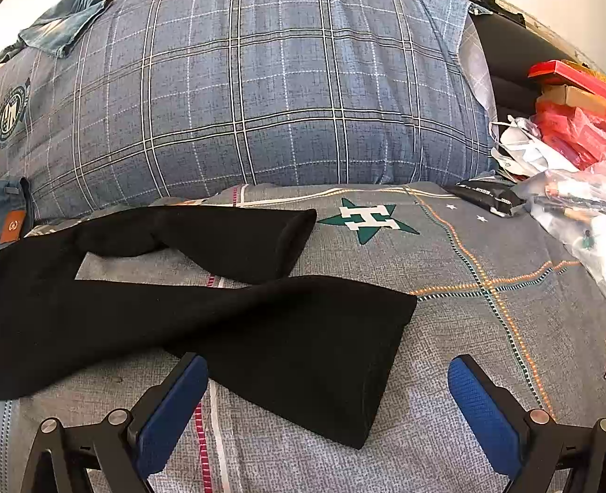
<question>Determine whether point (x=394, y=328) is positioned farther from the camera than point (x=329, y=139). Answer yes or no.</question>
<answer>No</answer>
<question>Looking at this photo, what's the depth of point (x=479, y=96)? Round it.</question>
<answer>Approx. 18in</answer>
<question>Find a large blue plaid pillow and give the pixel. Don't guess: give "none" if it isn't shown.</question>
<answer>(x=234, y=89)</answer>
